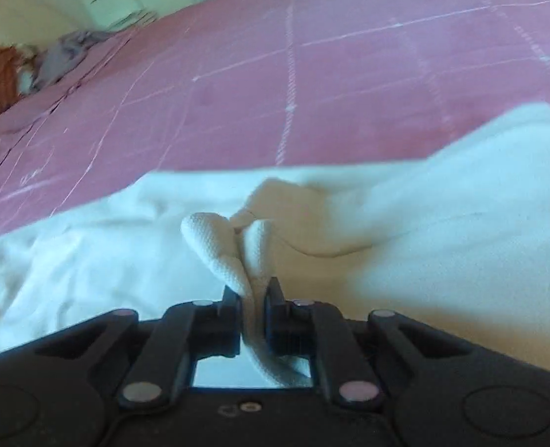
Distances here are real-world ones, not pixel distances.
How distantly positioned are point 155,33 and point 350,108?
3.100 feet

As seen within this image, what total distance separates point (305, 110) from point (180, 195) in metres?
0.165

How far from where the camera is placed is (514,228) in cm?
15.8

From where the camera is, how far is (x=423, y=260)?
16.8 centimetres

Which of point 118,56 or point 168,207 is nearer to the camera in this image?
point 168,207

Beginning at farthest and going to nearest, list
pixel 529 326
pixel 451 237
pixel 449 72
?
pixel 449 72 → pixel 451 237 → pixel 529 326

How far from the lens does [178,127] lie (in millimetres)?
469

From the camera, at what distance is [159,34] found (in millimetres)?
983

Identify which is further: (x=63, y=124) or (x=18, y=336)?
(x=63, y=124)

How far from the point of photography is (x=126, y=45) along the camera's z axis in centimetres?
111.2

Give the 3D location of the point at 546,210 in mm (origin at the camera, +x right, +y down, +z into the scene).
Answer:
(142, -4, 154)

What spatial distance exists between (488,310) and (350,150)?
0.672 ft

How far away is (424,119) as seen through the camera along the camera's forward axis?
0.304m

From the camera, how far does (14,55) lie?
972mm

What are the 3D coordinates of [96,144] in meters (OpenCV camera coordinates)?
(-0.285, -0.125, 0.533)

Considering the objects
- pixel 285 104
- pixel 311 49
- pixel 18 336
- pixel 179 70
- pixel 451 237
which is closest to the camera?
pixel 451 237

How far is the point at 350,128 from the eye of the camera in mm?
336

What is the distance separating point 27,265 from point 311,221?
1.106ft

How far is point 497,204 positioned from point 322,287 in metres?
0.104

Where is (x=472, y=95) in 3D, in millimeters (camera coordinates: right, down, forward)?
(191, -118, 301)

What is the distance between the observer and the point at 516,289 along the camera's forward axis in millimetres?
139

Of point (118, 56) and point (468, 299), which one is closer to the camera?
point (468, 299)

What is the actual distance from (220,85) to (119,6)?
167.7 cm
